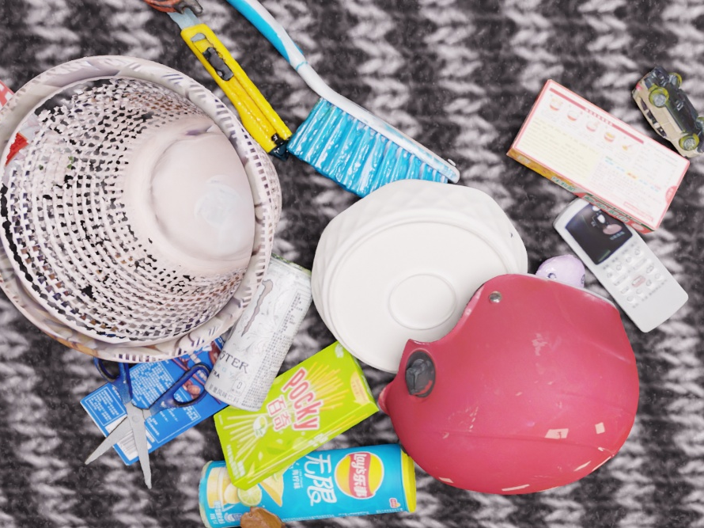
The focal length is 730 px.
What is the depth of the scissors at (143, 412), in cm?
72.8
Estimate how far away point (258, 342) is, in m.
0.673
